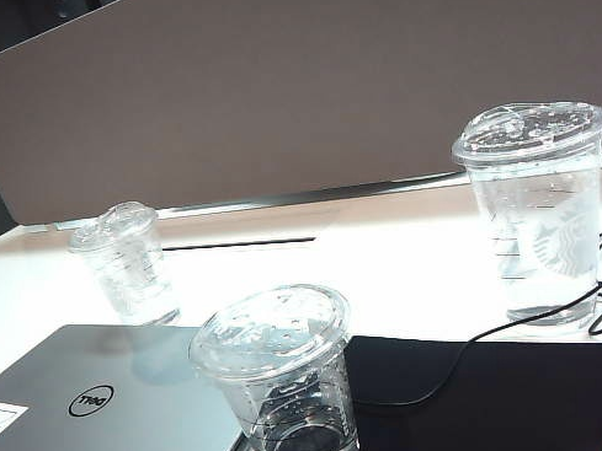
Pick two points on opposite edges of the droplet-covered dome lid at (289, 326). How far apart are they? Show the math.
Real span ≈ 9.1 cm
Edges: (191, 359), (349, 307)
Span in pixels = √((349 - 191)² + (359 - 307)²) = 166 px
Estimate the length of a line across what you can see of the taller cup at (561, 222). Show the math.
Real span ≈ 13.8 cm
Edges: (521, 104), (585, 291)
Span in pixels = √((585 - 521)² + (291 - 104)²) = 198 px
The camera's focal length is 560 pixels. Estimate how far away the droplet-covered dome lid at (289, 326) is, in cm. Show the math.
Depth = focal length · real span / span in pixels = 560 · 9.1 / 166 = 30.7 cm
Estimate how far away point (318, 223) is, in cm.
74.1
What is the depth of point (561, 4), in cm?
55.3
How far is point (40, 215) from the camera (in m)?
1.120
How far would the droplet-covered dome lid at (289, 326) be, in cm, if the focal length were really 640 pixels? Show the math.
Depth = focal length · real span / span in pixels = 640 · 9.1 / 166 = 35.1 cm
